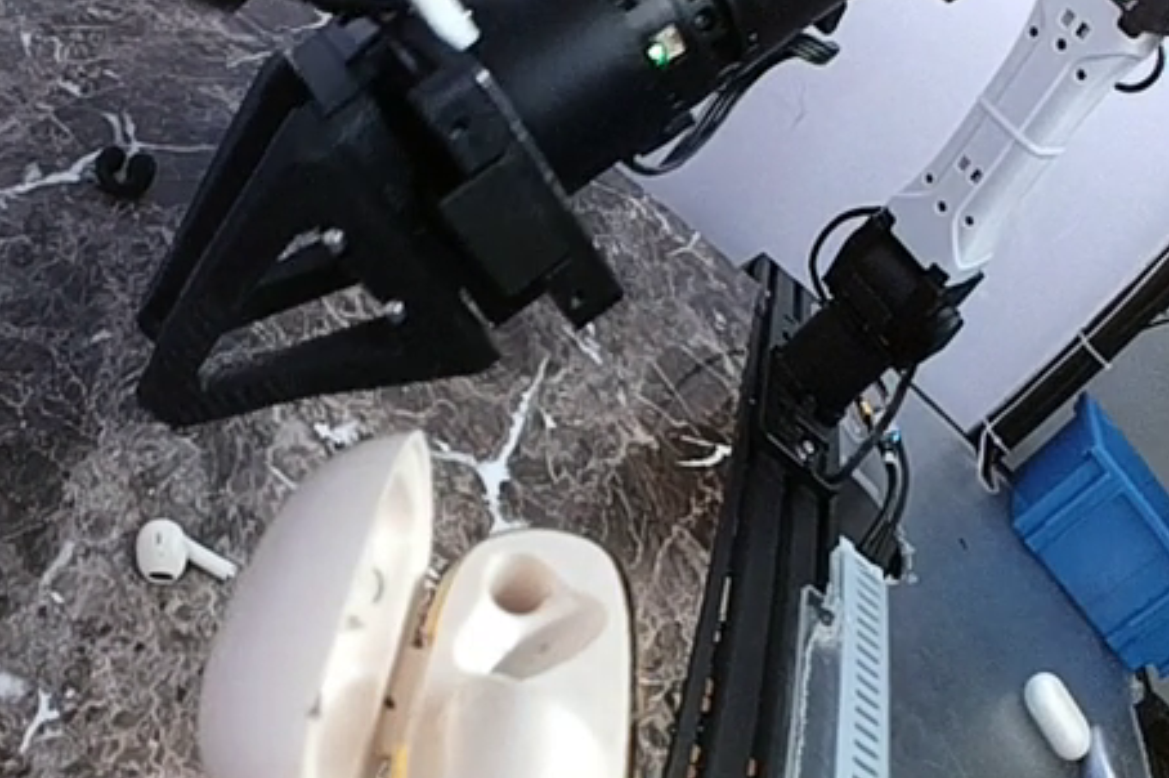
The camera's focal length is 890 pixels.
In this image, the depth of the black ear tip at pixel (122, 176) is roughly 0.347 metres.
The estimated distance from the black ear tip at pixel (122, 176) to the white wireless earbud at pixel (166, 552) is 0.183 metres.
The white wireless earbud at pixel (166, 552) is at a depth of 0.237 metres.
